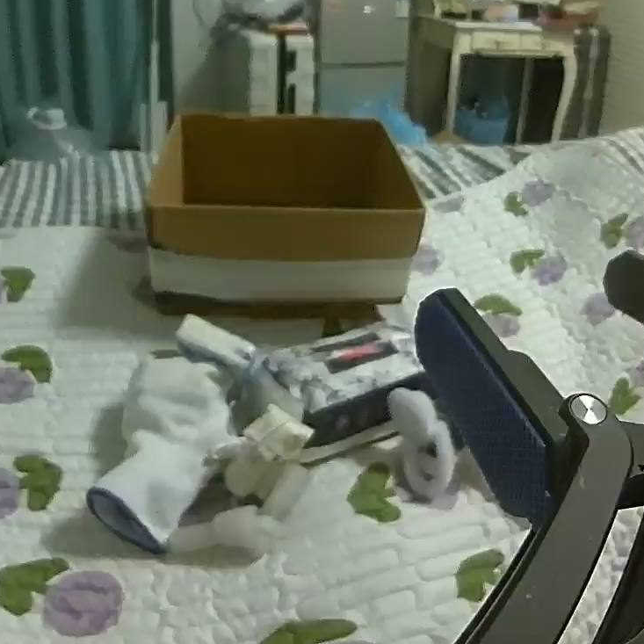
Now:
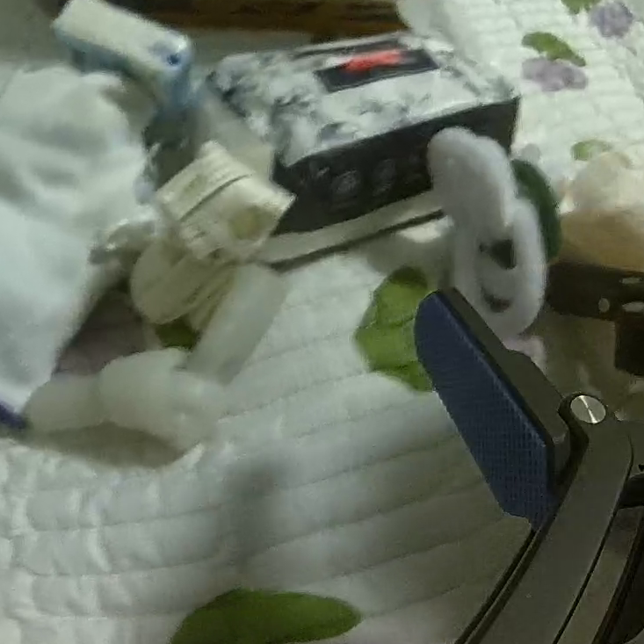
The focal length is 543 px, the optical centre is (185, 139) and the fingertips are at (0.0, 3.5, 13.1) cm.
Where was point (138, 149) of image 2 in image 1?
[225, 404]
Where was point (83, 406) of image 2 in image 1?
[203, 537]
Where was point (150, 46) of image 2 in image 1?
[234, 349]
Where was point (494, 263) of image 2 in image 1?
[427, 455]
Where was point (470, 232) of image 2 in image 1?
[413, 441]
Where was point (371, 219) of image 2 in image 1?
[356, 438]
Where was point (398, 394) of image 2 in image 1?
[372, 524]
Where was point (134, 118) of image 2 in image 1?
[223, 387]
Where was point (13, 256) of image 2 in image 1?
[162, 463]
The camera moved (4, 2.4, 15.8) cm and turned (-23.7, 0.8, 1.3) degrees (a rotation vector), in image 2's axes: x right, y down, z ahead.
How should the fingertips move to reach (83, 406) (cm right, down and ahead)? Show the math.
Match in image 1: (203, 537)
Lens distortion: too large to triangulate
Depth by eye ≈ 14.4 cm
Right of the camera ≈ -3.0 cm
Down from the camera ≈ 7.9 cm
Offset = (right, down, depth) − fingertips = (-3.0, 7.9, 14.4) − (0.0, 3.5, 13.1) = (-3.0, 4.4, 1.3) cm
Would the fingertips close on that exact spot? no
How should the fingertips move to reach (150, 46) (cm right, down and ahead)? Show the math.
Match in image 1: (234, 349)
Lens distortion: too large to triangulate
Depth by eye ≈ 19.0 cm
Right of the camera = (x − centre x) × depth ÷ focal length = (150 − 185) × 19.0 ÷ 543 = -1.2 cm
Down from the camera = (y − centre y) × depth ÷ focal length = (46 − 139) × 19.0 ÷ 543 = -3.3 cm
Offset = (right, down, depth) − fingertips = (-1.2, -3.3, 19.0) − (0.0, 3.5, 13.1) = (-1.2, -6.8, 5.9) cm
Would the fingertips close on that exact spot? no
